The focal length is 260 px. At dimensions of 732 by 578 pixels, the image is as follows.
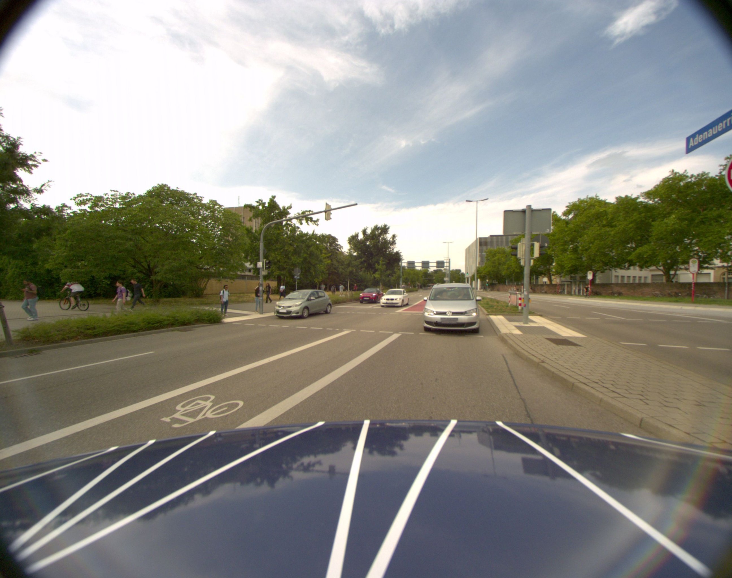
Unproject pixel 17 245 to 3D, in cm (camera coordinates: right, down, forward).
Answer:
(-916, -121, 673)

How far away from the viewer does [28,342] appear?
24.0 ft

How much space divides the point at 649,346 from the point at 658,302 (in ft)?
80.4

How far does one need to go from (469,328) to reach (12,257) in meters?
12.7

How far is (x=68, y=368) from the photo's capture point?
18.8 feet

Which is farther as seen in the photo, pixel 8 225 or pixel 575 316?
pixel 575 316

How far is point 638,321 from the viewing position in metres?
10.9

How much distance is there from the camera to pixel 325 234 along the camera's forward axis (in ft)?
109

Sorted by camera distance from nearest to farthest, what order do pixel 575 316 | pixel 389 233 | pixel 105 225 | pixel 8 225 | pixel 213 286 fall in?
pixel 8 225
pixel 575 316
pixel 105 225
pixel 213 286
pixel 389 233

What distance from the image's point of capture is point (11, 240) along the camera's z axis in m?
6.64

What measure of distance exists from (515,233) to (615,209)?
42.6 meters

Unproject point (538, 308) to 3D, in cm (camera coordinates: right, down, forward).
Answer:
(1157, 109, 1735)

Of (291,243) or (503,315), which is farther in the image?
(291,243)

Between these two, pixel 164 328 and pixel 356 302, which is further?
pixel 356 302

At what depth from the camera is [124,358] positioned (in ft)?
21.4

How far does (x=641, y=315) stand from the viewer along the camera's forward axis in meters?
13.1

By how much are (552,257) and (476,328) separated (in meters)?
55.7

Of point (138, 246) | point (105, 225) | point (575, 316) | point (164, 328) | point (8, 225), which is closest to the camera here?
point (8, 225)

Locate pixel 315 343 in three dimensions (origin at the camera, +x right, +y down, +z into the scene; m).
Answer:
(-1.61, 1.60, 8.00)

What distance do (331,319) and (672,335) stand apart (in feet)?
41.9

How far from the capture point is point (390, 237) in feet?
239

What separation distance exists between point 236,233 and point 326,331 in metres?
11.1

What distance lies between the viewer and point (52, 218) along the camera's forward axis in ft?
22.8
